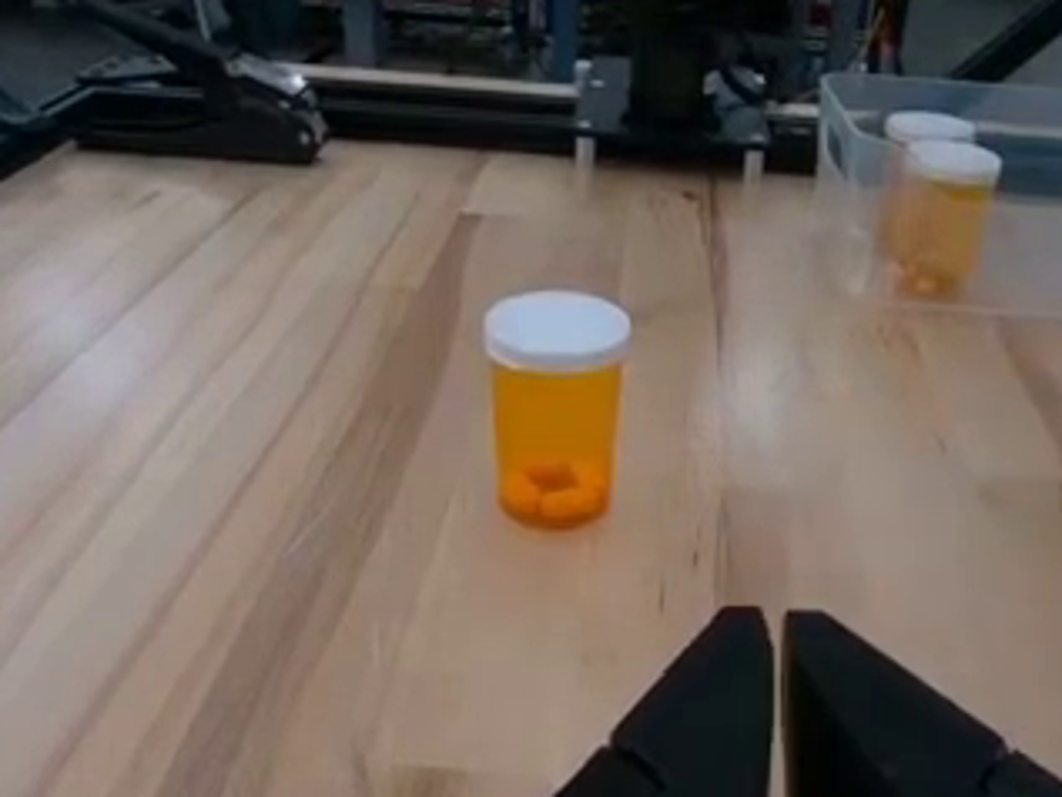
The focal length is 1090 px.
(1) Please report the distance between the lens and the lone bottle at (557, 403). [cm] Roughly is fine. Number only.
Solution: 34
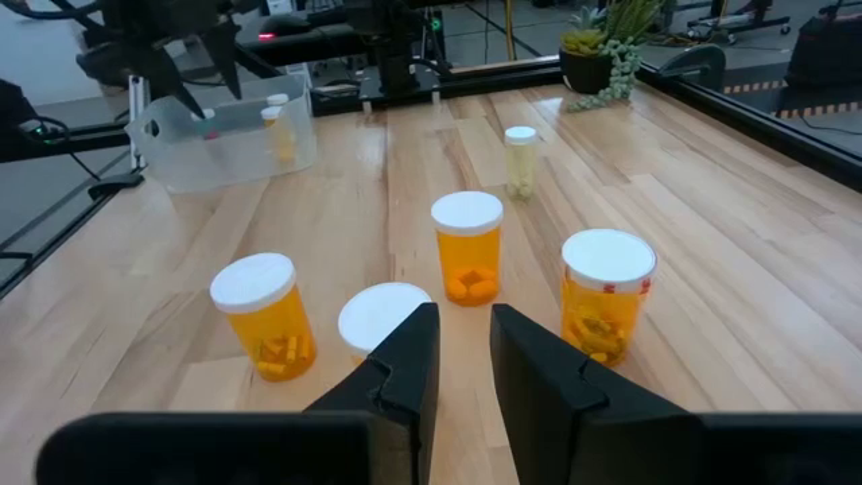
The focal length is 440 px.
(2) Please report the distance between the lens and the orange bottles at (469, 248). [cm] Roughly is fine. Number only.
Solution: 27
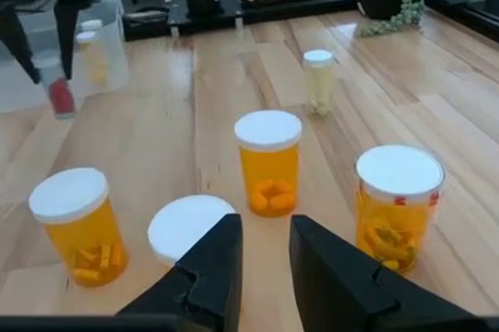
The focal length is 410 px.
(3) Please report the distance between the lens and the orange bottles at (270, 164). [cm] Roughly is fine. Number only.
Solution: 27
